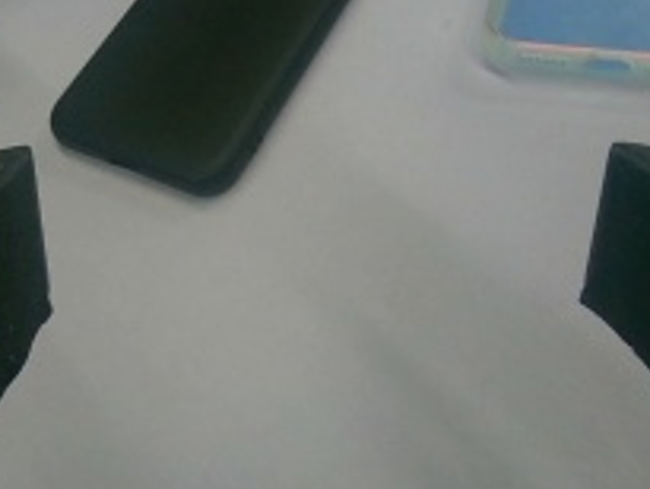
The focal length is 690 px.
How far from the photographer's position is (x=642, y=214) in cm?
9.3

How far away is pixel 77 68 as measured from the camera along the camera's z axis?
0.831ft

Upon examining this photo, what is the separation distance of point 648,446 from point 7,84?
0.794 feet

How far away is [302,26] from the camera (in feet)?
0.737

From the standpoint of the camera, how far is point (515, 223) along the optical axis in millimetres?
189

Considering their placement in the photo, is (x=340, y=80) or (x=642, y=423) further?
(x=340, y=80)

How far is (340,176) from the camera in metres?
0.207

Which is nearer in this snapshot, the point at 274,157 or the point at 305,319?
the point at 305,319

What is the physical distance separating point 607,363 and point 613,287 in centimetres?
7.6

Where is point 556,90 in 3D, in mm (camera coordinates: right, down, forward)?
(68, -46, 206)

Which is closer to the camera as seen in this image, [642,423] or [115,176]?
[642,423]

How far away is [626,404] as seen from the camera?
163 millimetres

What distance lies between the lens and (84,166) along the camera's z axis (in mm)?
229

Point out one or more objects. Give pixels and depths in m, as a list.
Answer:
- black case [248, 7]: 0.234 m

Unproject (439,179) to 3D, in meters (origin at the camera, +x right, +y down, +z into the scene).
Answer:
(0.032, -0.019, 0.200)

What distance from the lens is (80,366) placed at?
19.4 centimetres

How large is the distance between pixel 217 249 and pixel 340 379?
55mm

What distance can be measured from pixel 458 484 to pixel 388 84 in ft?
0.395
